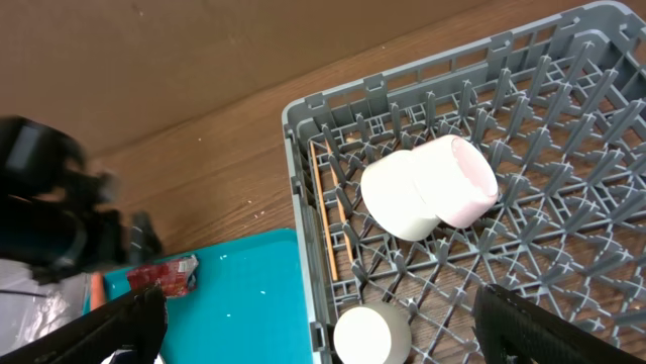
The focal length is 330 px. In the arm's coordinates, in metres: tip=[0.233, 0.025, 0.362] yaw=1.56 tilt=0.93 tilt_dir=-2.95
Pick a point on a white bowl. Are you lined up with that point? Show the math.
White bowl: pixel (398, 197)
Where the gripper would land, going straight down: (391, 336)
Gap right in the image ≈ 0.021 m
Gap up in the image ≈ 0.147 m
Image right, in the arm's axes = (cos(yaw), sin(yaw)) = (cos(1.56), sin(1.56)) = (0.011, 1.000)
Image up, in the arm's axes = (-sin(yaw), cos(yaw)) = (-1.000, 0.011)
Move = gap right · image right + gap up · image up = 0.021 · (0.011, 1.000) + 0.147 · (-1.000, 0.011) = (-0.147, 0.023) m
New position = tip + move = (0.233, 0.025) + (-0.147, 0.023) = (0.086, 0.048) m
Length of the move = √((-0.147)² + 0.023²) = 0.149 m
Lined up (within 0.02 m)? 0.149 ≥ 0.02, so no
